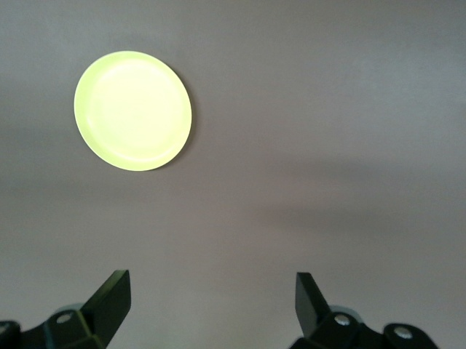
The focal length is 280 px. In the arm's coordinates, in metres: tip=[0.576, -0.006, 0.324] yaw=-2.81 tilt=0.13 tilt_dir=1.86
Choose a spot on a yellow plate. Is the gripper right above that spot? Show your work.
Yellow plate: pixel (133, 107)
Where the gripper would land: (227, 164)
Gap right in the image ≈ -0.148 m
Gap up in the image ≈ 0.095 m
Image right, in the arm's axes = (cos(yaw), sin(yaw)) = (cos(-2.81), sin(-2.81)) = (-0.946, -0.326)
Image up, in the arm's axes = (-sin(yaw), cos(yaw)) = (0.326, -0.946)
Move = gap right × image right + gap up × image up = -0.148 × (-0.946, -0.326) + 0.095 × (0.326, -0.946) = (0.171, -0.042) m
Target = tip + move = (0.576, -0.006) + (0.171, -0.042) = (0.747, -0.048) m
Length of the move = √(0.171² + (-0.042)²) = 0.176 m
Lined up (within 0.02 m)? 0.176 ≥ 0.02, so no
